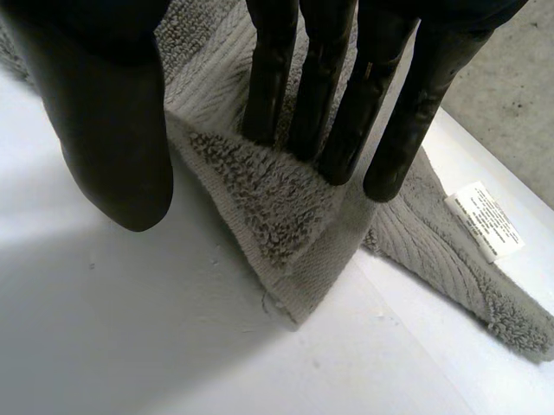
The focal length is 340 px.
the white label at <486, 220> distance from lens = 8.4 inches
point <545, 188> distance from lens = 21.2 inches
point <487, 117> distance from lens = 22.6 inches
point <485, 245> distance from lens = 8.3 inches
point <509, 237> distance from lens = 8.4 inches
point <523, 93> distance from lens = 21.1 inches
